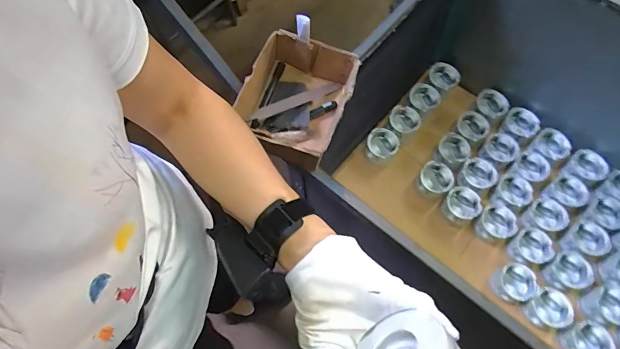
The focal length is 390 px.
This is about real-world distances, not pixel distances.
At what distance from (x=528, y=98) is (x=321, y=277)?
103.9 centimetres

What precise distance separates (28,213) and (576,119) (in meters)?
1.257

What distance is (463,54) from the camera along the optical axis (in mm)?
1143

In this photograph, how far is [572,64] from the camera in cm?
97.1

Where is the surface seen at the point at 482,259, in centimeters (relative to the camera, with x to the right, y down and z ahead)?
(52.4, 25.6, 118.1)

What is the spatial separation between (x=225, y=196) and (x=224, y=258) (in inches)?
2.29

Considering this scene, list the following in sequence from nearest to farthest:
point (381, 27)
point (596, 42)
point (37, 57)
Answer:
1. point (37, 57)
2. point (381, 27)
3. point (596, 42)

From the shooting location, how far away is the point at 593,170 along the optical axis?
1086mm

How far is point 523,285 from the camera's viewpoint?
3.298ft

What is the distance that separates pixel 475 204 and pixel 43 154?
3.414 ft

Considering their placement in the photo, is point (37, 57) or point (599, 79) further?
point (599, 79)

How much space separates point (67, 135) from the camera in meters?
0.228

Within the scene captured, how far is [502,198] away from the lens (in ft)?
3.474

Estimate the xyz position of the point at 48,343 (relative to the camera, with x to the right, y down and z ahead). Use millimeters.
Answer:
(-149, 97, 222)

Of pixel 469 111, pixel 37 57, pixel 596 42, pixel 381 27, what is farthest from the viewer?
pixel 469 111

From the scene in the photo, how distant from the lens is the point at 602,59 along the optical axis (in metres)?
0.915

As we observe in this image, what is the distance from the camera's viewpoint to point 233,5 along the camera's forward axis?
5.016 ft

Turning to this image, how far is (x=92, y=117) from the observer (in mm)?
246

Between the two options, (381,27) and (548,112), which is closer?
(381,27)

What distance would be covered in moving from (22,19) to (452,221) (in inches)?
41.50

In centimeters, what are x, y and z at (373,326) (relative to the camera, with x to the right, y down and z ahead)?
(5.8, 14.0, 35.8)

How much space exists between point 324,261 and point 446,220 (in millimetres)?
824

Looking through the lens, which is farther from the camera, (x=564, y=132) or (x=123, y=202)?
(x=564, y=132)
